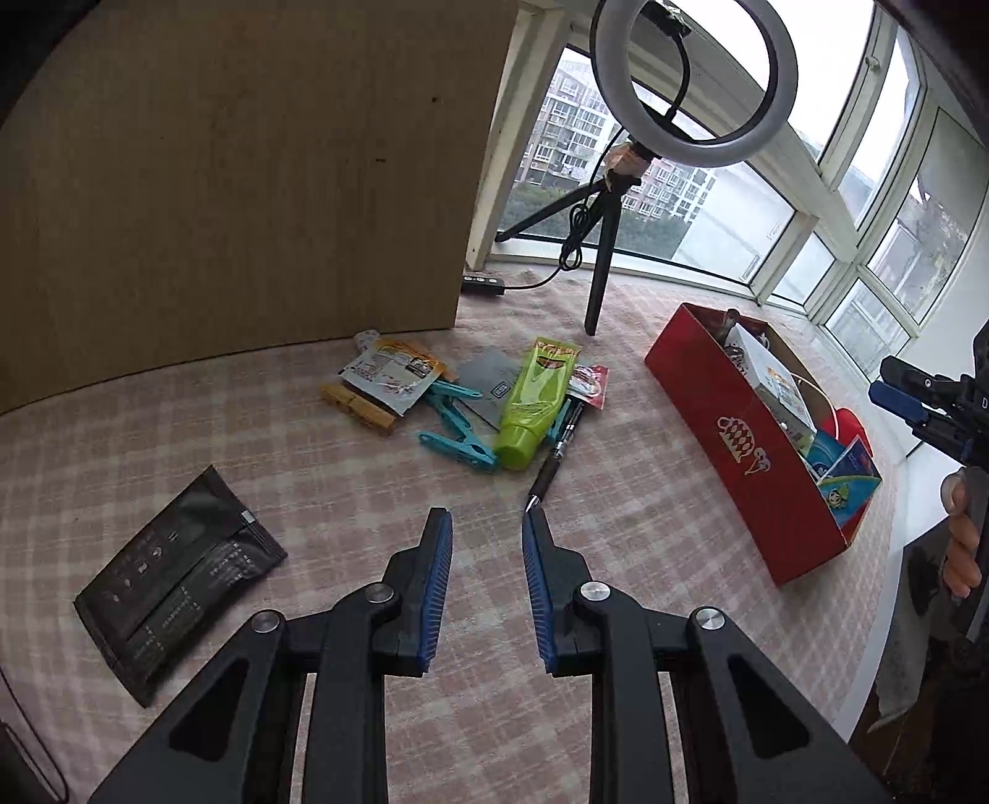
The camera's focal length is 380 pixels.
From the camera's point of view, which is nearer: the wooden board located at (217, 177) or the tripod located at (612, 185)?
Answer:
the wooden board
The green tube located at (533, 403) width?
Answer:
1.6 in
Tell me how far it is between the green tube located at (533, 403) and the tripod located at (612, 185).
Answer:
10.1 in
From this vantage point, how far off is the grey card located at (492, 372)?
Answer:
12.6 in
